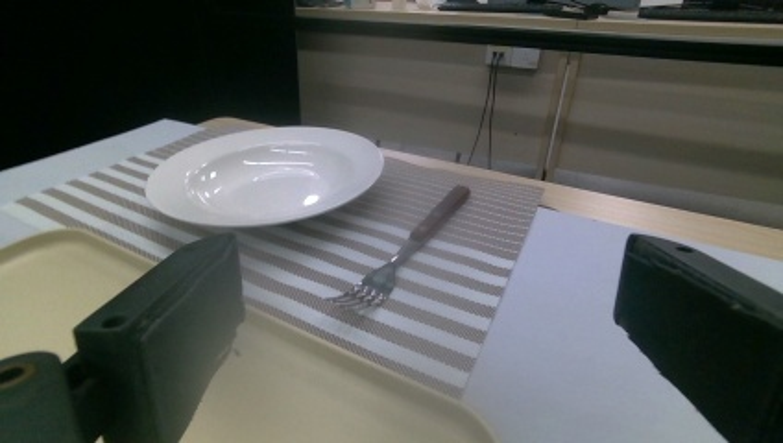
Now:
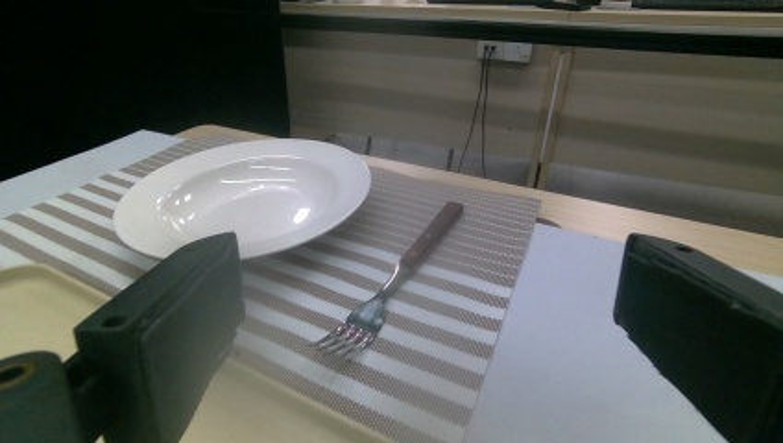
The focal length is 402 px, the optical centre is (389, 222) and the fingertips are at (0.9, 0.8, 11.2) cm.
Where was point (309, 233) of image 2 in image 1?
[325, 205]
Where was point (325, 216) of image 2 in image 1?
[340, 194]
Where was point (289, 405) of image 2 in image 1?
[308, 348]
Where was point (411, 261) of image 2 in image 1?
[420, 236]
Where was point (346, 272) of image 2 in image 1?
[359, 243]
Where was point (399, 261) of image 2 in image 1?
[409, 235]
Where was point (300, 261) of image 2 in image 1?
[315, 233]
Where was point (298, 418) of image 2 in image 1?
[317, 359]
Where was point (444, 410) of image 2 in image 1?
[449, 358]
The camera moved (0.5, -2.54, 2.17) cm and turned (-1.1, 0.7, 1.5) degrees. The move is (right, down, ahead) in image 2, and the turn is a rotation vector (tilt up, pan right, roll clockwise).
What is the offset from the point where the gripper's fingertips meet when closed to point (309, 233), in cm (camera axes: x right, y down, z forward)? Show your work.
Same point in image 1: (325, 205)
Lens distortion: small
With the camera's turn undone = (325, 205) rotated by (1.1, -0.7, -1.5) degrees = (319, 199)
Parallax in y = 199 - 233 = -34 px
Pixels from centre = 199 - 222 = -23 px
Depth = (focal length * move down - pixels from centre * move ahead) / parallax = (402 * (-2.54) - (-23) * 2.17) / (-34) = (-1021.08 - (-49.91)) / (-34) = -971.17 / (-34) = 28.6 cm
Right of the camera = (x - centre x) * depth / focal length = (309 - 389) * 28.6 / 402 = -5.7 cm
Down from the camera = (y - centre y) * depth / focal length = (233 - 222) * 28.6 / 402 = 0.8 cm
From the fingertips = (right, down, depth) - fingertips = (-5.7, 0.8, 28.6) - (0.9, 0.8, 11.2) = (-6.6, 0.0, 17.4) cm
Between the fingers? no
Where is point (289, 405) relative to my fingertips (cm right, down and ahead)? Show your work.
Same point in image 1: (308, 348)
Lens distortion: small
With the camera's turn undone = (308, 348) rotated by (1.1, -0.7, -1.5) degrees = (307, 342)
Parallax in y = 342 - 405 = -63 px
Pixels from centre = 342 - 222 = 120 px
Depth = (focal length * move down - pixels from centre * move ahead) / parallax = (402 * (-2.54) - 120 * 2.17) / (-63) = (-1021.08 - 260.4) / (-63) = -1281.48 / (-63) = 20.3 cm
Right of the camera = (x - centre x) * depth / focal length = (289 - 389) * 20.3 / 402 = -5.0 cm
Down from the camera = (y - centre y) * depth / focal length = (405 - 222) * 20.3 / 402 = 9.2 cm
From the fingertips = (right, down, depth) - fingertips = (-5.0, 9.2, 20.3) - (0.9, 0.8, 11.2) = (-5.9, 8.4, 9.1) cm
Between the fingers? no
